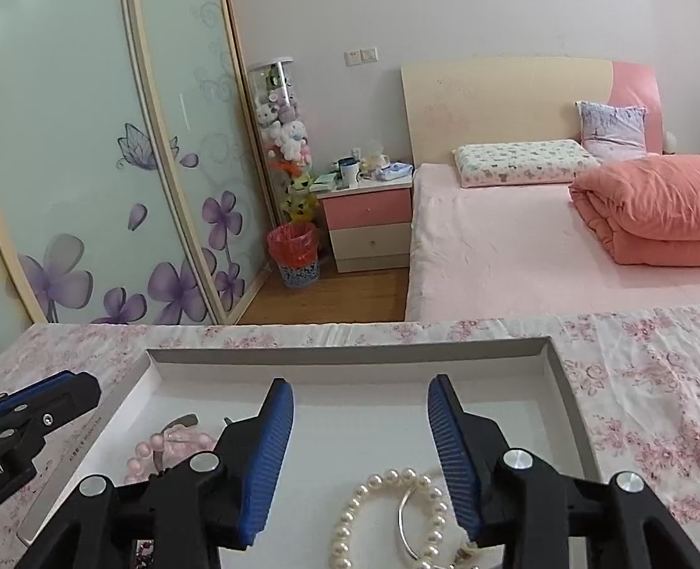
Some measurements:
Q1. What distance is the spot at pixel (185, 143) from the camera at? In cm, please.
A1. 151.6 cm

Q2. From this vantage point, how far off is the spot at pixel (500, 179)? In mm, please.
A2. 1539 mm

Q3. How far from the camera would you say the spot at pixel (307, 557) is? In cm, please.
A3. 16.8 cm

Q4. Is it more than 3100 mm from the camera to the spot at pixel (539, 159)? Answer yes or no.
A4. no

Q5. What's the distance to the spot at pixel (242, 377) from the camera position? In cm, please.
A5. 29.6 cm

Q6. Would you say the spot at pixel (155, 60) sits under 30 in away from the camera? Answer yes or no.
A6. no

